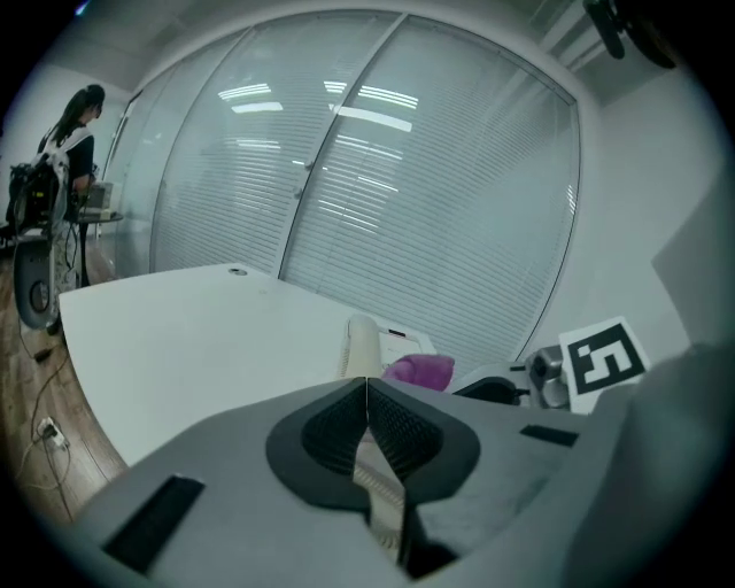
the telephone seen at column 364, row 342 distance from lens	26.2 centimetres
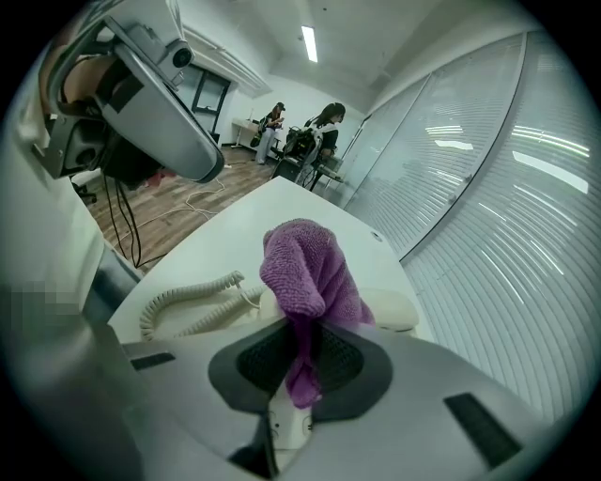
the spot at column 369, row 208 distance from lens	101.9 centimetres
